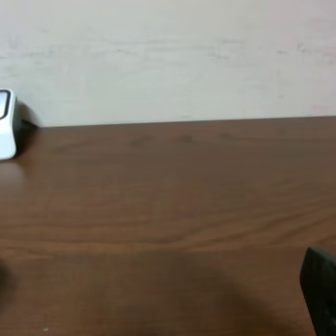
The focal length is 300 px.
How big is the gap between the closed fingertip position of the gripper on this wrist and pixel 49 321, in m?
0.207

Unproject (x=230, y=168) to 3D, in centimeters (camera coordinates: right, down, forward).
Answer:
(9.1, 0.1, 45.7)

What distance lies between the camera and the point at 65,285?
0.282m

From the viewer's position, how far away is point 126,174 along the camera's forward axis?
0.443 m

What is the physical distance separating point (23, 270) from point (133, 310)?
0.400 feet

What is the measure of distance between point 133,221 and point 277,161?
24.8 centimetres

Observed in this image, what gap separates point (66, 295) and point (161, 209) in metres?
0.150

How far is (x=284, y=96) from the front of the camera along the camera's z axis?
58.7cm

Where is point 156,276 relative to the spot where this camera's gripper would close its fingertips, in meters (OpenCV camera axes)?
(-0.004, 0.071, 0.199)

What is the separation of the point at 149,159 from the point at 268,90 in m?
0.272

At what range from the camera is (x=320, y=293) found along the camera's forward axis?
0.294 ft

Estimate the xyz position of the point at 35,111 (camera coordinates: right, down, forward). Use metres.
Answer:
(-0.254, -0.108, 0.558)

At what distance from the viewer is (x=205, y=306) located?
26.8 centimetres

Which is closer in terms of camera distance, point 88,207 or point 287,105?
point 88,207

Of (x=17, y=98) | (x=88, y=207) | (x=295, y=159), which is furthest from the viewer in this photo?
(x=17, y=98)

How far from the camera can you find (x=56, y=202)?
0.384m

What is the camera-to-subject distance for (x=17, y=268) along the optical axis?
11.65 inches

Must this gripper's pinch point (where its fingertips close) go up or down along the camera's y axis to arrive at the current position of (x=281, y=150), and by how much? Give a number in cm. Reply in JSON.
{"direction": "up", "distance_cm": 6.2}

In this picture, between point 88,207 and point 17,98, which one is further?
point 17,98

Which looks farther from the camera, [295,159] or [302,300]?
[295,159]

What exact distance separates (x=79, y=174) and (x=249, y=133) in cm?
30.7

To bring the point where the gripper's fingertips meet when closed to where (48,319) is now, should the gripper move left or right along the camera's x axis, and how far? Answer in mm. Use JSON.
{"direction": "left", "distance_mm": 96}

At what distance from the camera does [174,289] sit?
0.924 ft

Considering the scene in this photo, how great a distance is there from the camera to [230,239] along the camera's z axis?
33.6 centimetres

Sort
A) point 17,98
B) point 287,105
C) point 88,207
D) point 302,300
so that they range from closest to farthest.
1. point 302,300
2. point 88,207
3. point 17,98
4. point 287,105

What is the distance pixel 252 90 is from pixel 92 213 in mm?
381

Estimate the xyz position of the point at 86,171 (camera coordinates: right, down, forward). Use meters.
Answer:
(-0.123, 0.005, 0.446)
